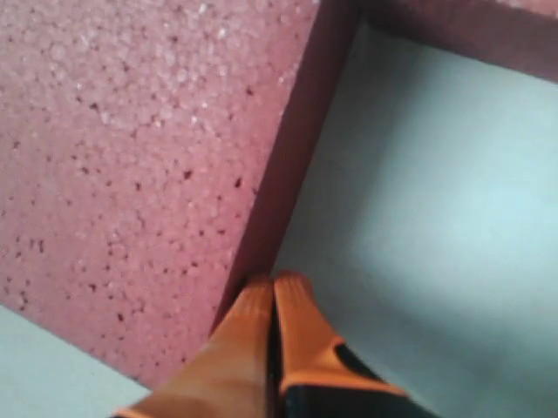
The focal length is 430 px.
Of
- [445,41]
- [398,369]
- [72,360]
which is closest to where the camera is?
[445,41]

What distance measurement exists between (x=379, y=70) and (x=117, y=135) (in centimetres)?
8.3

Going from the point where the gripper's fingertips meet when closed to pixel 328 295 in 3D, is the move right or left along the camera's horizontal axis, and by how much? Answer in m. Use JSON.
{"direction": "right", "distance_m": 0.018}

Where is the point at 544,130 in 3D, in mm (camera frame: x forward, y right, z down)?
(127, 78, -18)

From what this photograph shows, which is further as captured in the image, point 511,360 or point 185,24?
point 511,360

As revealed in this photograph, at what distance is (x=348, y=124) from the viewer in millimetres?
143

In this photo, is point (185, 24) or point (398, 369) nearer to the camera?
point (185, 24)

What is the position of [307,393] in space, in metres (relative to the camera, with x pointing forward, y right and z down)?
(0.064, 0.004, 0.030)

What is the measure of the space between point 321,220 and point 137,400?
0.11 meters

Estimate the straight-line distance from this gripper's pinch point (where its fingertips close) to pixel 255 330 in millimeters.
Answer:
36

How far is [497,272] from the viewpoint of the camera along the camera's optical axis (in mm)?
133

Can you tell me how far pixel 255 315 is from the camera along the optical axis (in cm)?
9.1

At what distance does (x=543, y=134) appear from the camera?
0.416 ft

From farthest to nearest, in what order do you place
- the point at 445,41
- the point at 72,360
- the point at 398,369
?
the point at 72,360 > the point at 398,369 > the point at 445,41

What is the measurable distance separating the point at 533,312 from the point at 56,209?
0.466ft

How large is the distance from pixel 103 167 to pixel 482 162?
11.0cm

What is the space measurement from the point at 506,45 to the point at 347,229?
0.232 feet

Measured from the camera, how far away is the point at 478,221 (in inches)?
5.27

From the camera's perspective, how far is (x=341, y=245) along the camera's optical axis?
0.483 feet

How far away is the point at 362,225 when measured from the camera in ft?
0.47

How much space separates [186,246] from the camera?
108 millimetres

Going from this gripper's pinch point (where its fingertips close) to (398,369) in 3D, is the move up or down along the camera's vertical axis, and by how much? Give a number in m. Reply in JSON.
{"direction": "down", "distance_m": 0.028}

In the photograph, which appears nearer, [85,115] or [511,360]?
[85,115]

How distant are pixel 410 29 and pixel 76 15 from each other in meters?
0.09

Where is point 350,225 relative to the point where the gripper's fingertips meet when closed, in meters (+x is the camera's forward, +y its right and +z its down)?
(0.026, 0.026, -0.020)

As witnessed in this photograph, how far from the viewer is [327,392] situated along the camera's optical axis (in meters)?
0.07

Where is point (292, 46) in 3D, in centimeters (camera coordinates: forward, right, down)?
(9.5, 0.3, -3.2)
